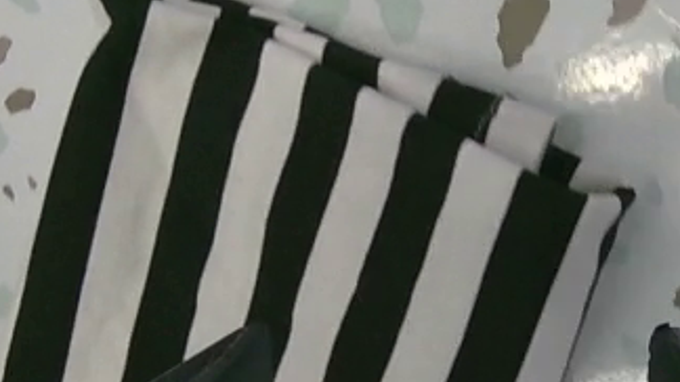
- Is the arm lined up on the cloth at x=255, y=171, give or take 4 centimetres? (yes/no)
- no
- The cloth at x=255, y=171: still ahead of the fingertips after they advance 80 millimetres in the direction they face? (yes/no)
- yes
